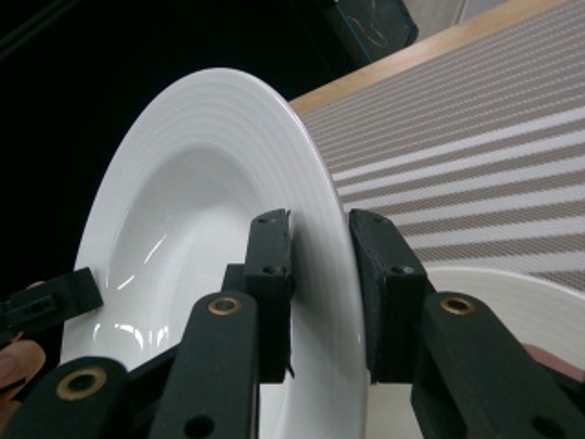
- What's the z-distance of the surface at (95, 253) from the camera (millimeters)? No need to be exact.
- About 220 millimeters.
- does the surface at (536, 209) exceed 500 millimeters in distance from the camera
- No.
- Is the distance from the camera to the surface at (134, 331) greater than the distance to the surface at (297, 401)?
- Yes.
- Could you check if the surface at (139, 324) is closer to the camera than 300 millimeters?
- Yes.
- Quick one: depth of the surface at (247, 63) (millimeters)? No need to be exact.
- About 1461 millimeters.
